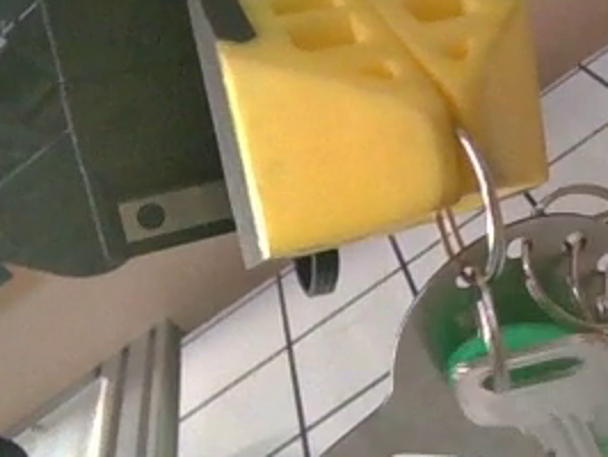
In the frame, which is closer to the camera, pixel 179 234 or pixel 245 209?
pixel 245 209

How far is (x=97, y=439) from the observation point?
28.92 inches

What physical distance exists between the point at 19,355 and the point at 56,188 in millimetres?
579

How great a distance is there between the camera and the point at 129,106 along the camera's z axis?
7.34 inches

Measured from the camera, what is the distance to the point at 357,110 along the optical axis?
0.123 metres

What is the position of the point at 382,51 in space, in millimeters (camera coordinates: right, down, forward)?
(11, -26, 129)

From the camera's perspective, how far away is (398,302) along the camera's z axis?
61.4cm

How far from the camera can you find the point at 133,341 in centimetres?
83.2

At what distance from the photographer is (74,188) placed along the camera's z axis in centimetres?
28.5

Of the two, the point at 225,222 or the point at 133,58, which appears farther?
the point at 225,222

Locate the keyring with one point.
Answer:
(492, 211)

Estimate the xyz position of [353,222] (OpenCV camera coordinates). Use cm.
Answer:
(0.7, -0.1, 13.0)

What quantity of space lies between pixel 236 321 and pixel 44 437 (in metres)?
0.196

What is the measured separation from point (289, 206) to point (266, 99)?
1.6 cm

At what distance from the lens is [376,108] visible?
0.121 metres

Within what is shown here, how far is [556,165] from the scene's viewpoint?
61.5cm

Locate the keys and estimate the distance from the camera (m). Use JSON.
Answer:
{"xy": [552, 410], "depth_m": 0.128}

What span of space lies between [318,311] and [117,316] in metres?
0.228

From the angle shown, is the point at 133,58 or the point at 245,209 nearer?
the point at 245,209
